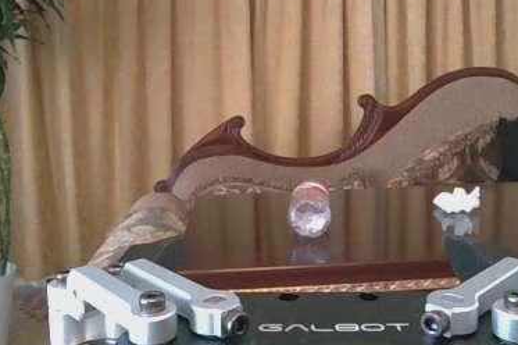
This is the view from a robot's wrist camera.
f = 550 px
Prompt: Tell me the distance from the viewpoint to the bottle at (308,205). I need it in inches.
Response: 32.5

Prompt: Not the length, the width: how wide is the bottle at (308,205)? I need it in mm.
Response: 61

